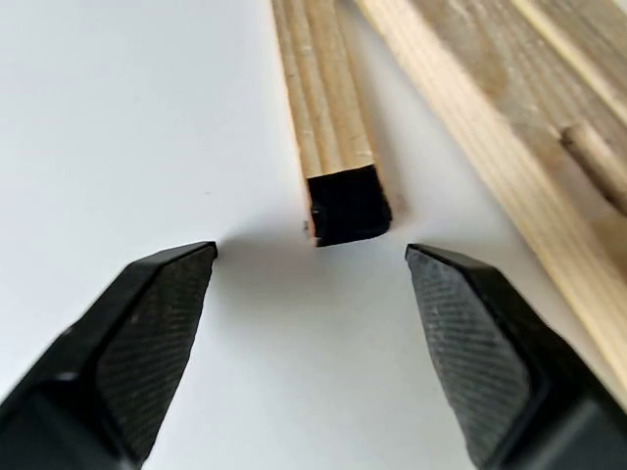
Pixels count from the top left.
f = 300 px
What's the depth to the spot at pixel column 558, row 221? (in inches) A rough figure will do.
roughly 4 in
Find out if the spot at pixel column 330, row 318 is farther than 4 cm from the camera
yes
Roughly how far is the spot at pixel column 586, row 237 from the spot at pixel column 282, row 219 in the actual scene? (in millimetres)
roughly 92 mm
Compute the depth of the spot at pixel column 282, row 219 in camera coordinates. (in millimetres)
roughly 104 mm
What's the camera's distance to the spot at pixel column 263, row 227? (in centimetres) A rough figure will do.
roughly 10 cm
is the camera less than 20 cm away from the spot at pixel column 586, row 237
yes
